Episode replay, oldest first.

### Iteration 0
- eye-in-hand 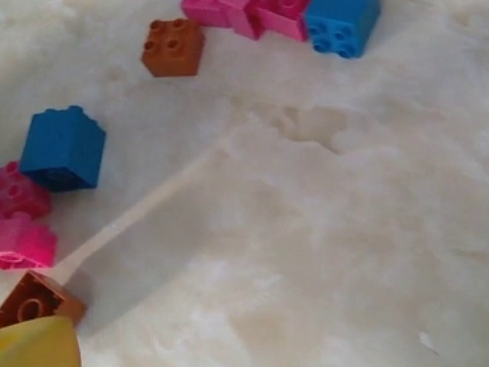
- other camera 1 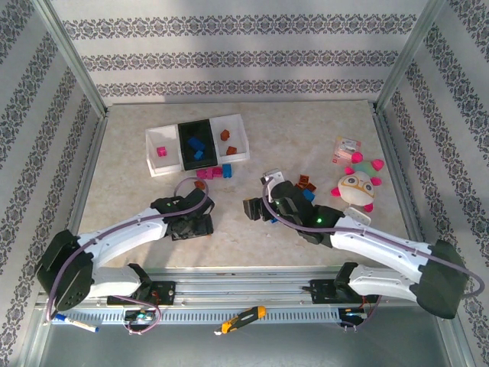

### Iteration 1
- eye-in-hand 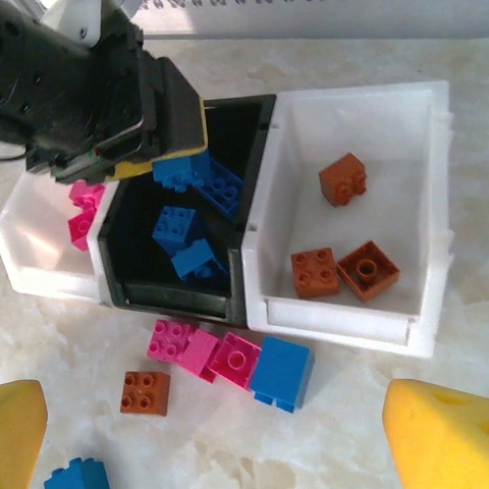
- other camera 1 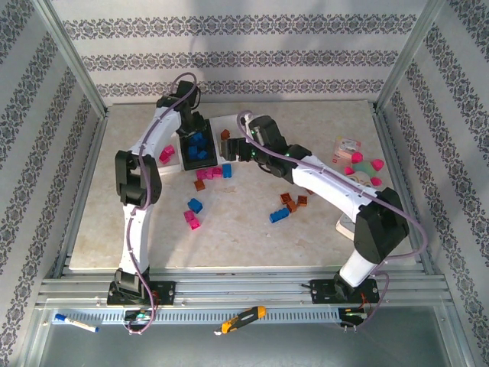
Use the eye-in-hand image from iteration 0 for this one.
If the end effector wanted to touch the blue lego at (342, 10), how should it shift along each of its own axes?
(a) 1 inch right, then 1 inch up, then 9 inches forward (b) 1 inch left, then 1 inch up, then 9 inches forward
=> (a) 1 inch right, then 1 inch up, then 9 inches forward
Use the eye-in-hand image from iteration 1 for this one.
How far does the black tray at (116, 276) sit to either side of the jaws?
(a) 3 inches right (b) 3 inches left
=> (b) 3 inches left
